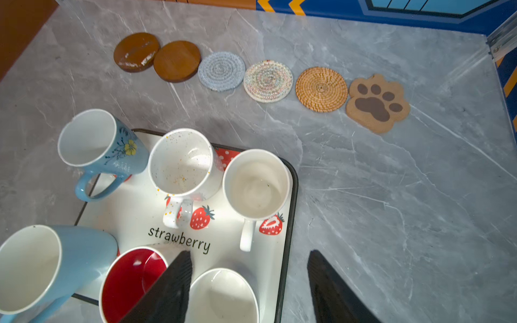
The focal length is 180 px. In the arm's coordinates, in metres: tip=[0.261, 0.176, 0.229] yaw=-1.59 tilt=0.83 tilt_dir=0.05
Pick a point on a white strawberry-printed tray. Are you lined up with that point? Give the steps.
White strawberry-printed tray: at (134, 213)
Where the gripper would land if lowered straight down: (260, 239)
Error right in the picture ≈ -0.221 m
Error up in the picture ≈ 0.040 m
Picture right, in the arm's axes = (cos(yaw), sin(yaw)) = (cos(-1.59), sin(-1.59)) = (-0.019, -1.000)
Picture up, in the arm's axes = (-sin(yaw), cos(yaw)) = (1.000, -0.019)
Move = error right × picture right + error up × picture up = -0.221 × (-0.019, -1.000) + 0.040 × (1.000, -0.019) = (0.044, 0.220) m
Target = tip + move = (0.261, 0.176) + (0.044, 0.220) = (0.305, 0.396) m
Distance to move = √(0.044² + 0.220²) = 0.224 m
Lined up (within 0.02 m)? 0.224 ≥ 0.02, so no
